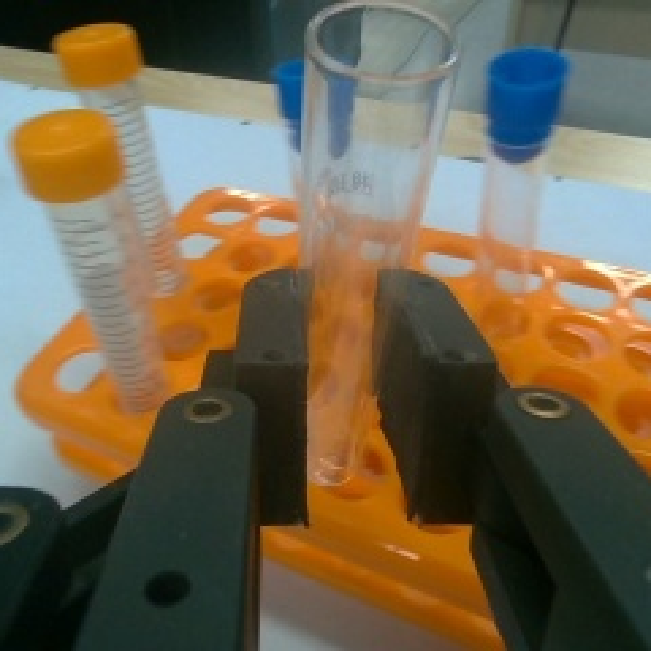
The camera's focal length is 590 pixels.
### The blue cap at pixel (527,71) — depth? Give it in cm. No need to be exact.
Close to 13 cm.

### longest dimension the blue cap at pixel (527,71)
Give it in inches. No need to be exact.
1 in or so.

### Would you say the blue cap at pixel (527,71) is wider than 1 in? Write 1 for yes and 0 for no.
0

